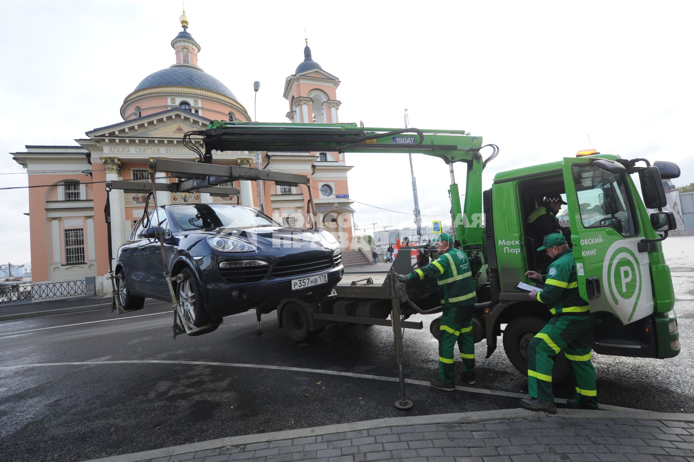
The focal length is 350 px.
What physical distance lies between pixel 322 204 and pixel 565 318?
2747 cm

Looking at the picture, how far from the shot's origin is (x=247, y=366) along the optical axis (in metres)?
5.18

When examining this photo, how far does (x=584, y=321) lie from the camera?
10.5 feet

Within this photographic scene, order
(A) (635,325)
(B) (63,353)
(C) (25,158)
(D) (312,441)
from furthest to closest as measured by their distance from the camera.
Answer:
(C) (25,158) → (B) (63,353) → (A) (635,325) → (D) (312,441)

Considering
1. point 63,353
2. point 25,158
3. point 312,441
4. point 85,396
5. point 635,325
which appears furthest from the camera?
point 25,158

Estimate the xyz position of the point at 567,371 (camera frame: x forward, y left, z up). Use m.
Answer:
(3.73, -2.37, -1.51)

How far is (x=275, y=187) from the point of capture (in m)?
28.1

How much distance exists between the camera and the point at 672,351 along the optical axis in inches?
131

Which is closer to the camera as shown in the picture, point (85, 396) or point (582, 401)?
point (582, 401)

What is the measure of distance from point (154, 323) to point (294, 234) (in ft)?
24.4

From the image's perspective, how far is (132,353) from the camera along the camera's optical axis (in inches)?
254

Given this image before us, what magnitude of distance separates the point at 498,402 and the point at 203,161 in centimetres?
487

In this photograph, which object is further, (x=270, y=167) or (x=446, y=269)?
(x=270, y=167)

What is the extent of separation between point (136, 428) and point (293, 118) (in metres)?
32.6

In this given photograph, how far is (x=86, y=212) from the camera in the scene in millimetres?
24375

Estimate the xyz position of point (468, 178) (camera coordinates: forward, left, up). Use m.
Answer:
(5.76, -2.02, 0.87)

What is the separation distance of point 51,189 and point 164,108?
10.4 metres

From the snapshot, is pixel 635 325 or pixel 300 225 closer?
pixel 635 325

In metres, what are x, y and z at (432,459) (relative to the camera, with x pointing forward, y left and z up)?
(2.57, -0.63, -1.69)

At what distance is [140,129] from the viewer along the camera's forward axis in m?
23.0

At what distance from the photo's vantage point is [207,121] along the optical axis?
24.4 metres

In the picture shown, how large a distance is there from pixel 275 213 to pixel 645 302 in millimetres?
25860

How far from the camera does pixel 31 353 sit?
7.10 metres
